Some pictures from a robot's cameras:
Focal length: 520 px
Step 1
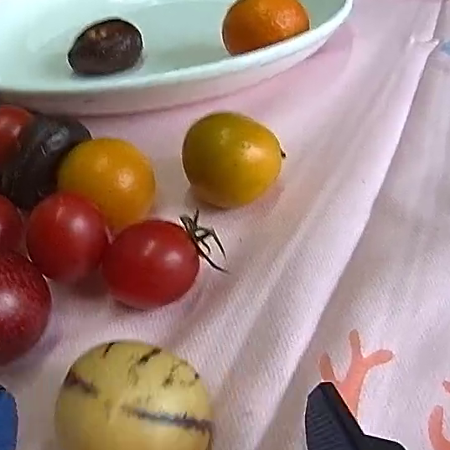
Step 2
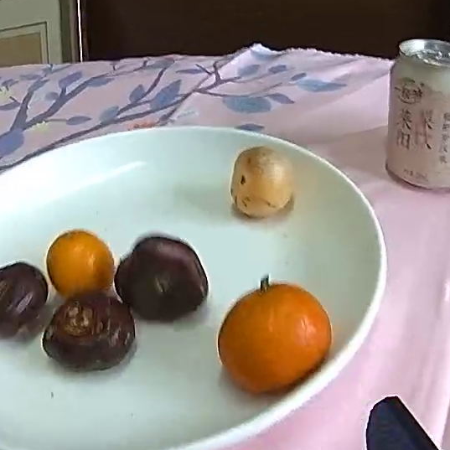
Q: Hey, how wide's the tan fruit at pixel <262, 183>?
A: Approximately 3.7 centimetres.
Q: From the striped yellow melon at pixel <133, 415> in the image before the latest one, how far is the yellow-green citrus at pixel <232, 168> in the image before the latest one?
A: Approximately 10.2 centimetres.
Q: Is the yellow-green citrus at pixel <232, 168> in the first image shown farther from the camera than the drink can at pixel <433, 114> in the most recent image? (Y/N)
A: N.
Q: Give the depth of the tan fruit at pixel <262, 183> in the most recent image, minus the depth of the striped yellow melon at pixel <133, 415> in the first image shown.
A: 17.2 centimetres.
